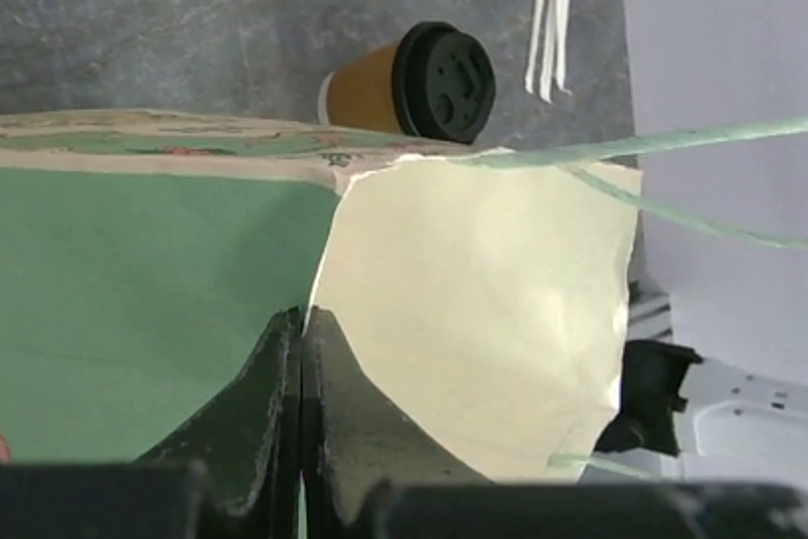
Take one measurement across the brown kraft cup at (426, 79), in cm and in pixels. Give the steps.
Actual span ≈ 10.3 cm
Edge pixels: (344, 67), (493, 89)
Span in the image = √((493 - 344)² + (89 - 67)²) = 151 px
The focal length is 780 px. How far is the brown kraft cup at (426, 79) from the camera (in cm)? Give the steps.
Depth = focal length × actual span / span in the image = 780 × 10.3 / 151 = 53.2 cm
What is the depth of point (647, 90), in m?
0.911
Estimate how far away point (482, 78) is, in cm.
52.4
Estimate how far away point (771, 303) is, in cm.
85.4
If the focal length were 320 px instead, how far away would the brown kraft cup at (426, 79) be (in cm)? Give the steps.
Depth = focal length × actual span / span in the image = 320 × 10.3 / 151 = 21.8 cm
